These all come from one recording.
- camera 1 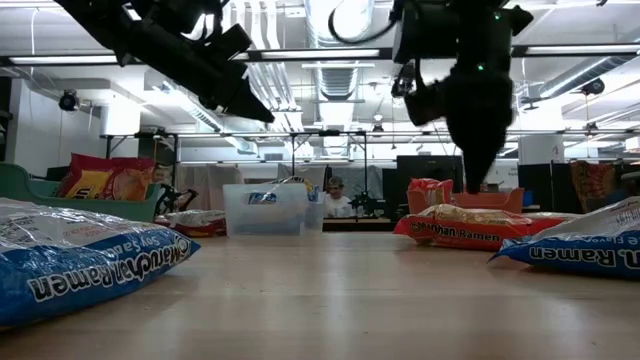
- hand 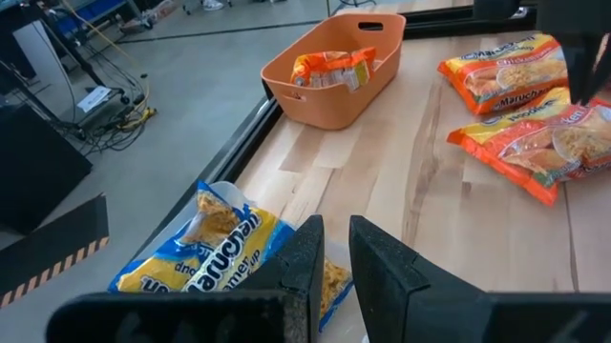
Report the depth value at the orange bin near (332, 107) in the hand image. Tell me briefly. 0.4 m.
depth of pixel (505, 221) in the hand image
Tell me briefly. 0.3 m from the camera.
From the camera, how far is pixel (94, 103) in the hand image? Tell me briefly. Pixel (94, 103) in the hand image sits about 2.8 m away.
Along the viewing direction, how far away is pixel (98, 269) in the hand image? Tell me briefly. 1.5 m, roughly.
